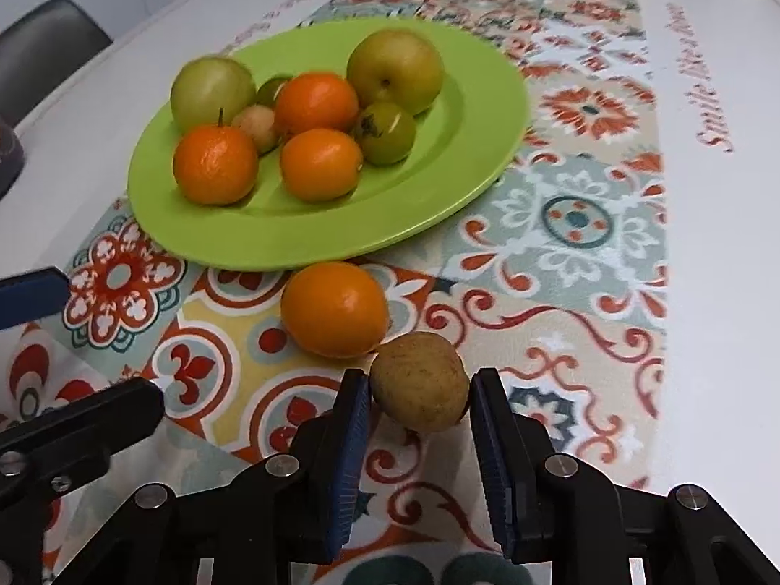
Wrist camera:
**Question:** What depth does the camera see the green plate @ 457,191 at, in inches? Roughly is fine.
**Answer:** 7

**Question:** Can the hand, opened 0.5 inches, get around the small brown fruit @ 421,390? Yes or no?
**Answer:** No.

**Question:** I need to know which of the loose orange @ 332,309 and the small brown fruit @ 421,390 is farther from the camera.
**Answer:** loose orange

